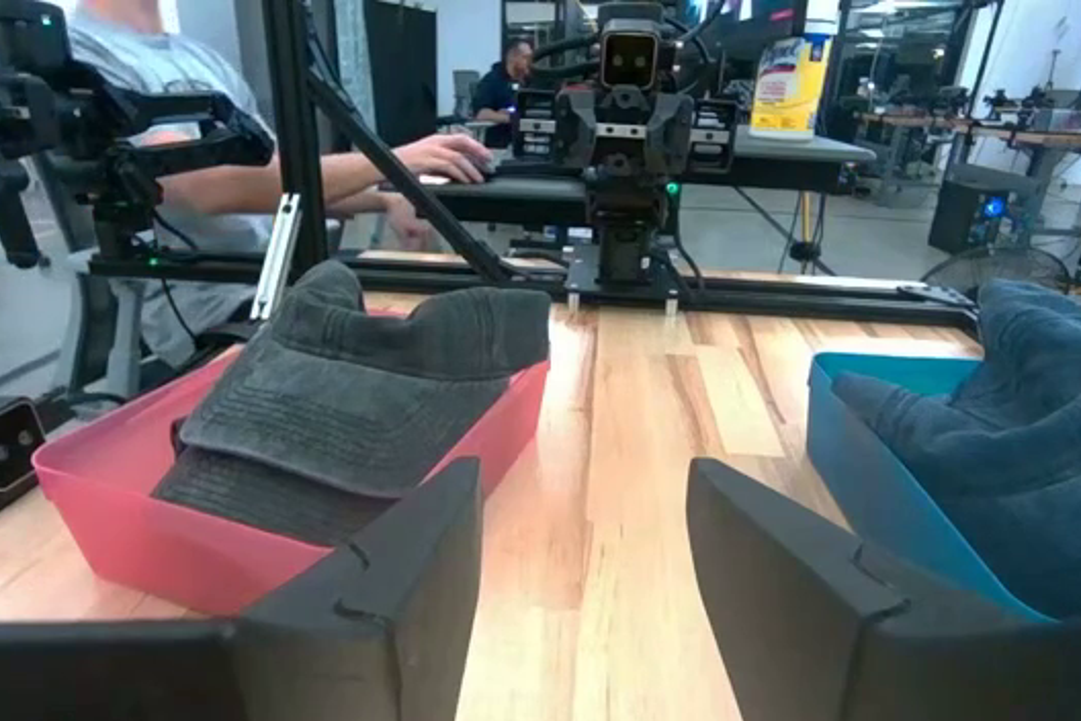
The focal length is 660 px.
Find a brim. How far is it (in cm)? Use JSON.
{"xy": [355, 427], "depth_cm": 32.1}
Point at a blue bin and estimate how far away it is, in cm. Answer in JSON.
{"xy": [891, 511], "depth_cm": 32.8}
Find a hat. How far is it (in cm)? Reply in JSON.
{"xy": [1047, 453], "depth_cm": 30.2}
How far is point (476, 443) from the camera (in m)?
0.345
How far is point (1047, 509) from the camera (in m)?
0.293
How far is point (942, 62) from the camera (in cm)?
440.8
